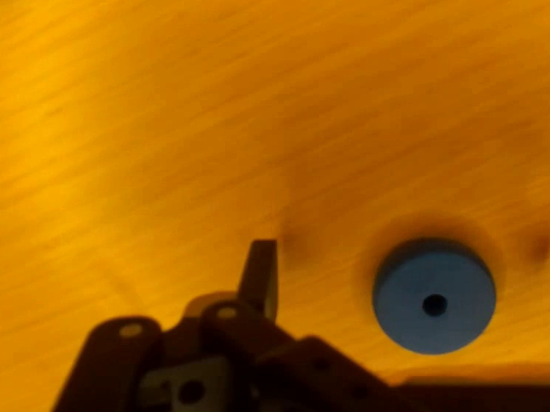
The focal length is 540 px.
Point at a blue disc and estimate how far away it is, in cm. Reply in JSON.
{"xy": [434, 287], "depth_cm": 17.0}
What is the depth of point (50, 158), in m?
0.17
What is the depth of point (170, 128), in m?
0.16
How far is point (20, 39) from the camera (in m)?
0.15
